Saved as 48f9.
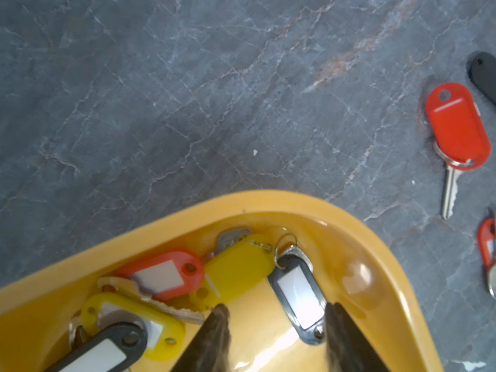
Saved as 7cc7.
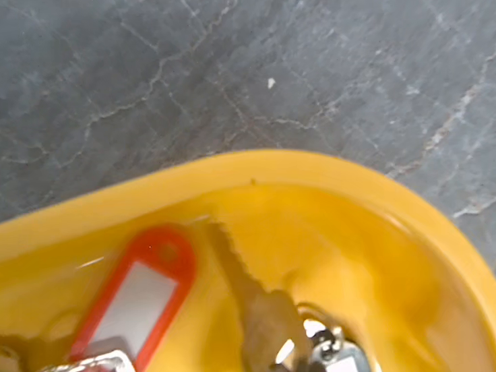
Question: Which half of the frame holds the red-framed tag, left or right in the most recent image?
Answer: Left

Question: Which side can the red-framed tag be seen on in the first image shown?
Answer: Right

